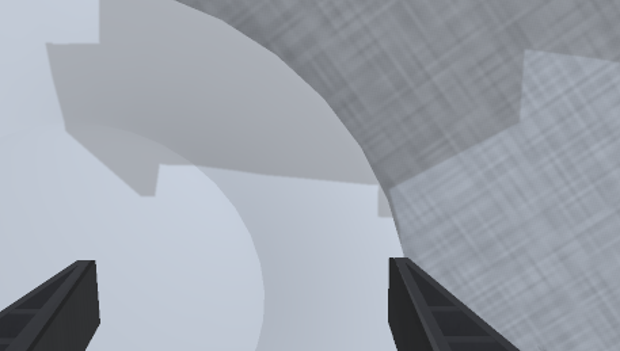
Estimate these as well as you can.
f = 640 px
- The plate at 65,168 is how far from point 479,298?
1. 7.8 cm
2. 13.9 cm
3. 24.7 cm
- 2. 13.9 cm
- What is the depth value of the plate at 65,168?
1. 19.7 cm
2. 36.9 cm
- 1. 19.7 cm
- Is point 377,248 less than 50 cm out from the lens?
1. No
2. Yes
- 2. Yes
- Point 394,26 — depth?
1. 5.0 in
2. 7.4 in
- 2. 7.4 in
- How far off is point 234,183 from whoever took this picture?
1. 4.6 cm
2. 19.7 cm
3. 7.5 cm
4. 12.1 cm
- 2. 19.7 cm
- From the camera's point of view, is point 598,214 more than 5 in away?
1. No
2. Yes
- 2. Yes
